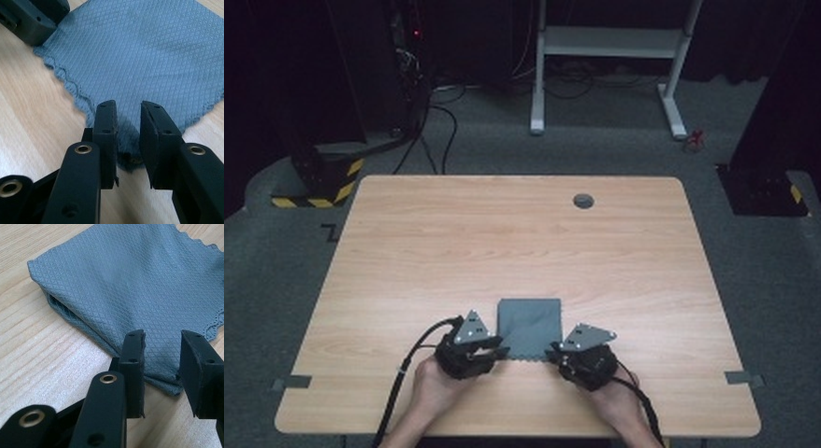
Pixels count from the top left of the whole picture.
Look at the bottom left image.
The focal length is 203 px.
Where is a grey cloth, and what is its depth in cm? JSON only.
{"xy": [141, 280], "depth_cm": 14.1}
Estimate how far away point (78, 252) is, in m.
0.135
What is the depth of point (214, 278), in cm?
15.0
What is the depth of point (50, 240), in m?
0.163
